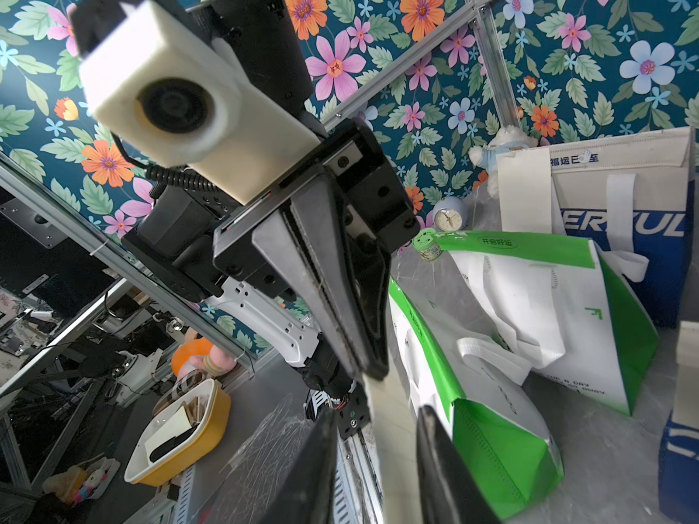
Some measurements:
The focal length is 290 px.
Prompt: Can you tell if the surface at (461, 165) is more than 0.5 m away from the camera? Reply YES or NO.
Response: YES

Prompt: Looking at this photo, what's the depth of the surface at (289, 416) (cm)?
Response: 69.3 cm

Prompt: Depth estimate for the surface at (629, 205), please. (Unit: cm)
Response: 30.7 cm

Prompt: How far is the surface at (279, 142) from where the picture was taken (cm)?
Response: 14.1 cm

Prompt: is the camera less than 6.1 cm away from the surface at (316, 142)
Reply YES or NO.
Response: NO

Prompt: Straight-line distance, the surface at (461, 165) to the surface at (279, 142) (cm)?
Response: 84.7 cm

